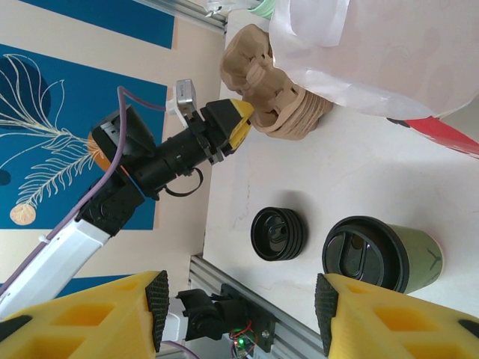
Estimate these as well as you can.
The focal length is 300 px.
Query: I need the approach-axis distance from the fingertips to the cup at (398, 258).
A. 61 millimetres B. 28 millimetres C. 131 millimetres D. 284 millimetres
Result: C. 131 millimetres
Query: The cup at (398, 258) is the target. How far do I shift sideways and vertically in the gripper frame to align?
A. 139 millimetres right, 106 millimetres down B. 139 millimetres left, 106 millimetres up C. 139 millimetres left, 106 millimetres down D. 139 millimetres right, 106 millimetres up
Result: A. 139 millimetres right, 106 millimetres down
